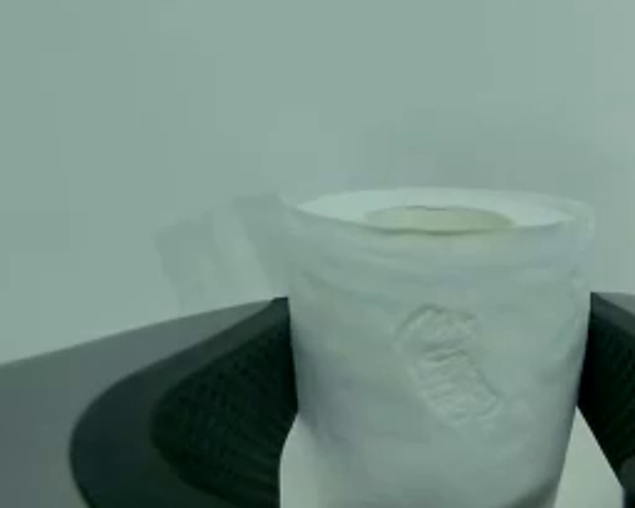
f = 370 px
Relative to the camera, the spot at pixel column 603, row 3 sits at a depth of 391 millimetres.
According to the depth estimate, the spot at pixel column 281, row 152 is 373 millimetres from the camera.
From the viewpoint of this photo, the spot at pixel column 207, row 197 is 373 millimetres away.
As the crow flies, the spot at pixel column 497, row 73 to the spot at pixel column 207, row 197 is 369 millimetres.
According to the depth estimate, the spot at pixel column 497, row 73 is 391 millimetres from the camera.
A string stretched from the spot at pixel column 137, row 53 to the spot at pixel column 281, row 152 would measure 168 millimetres.
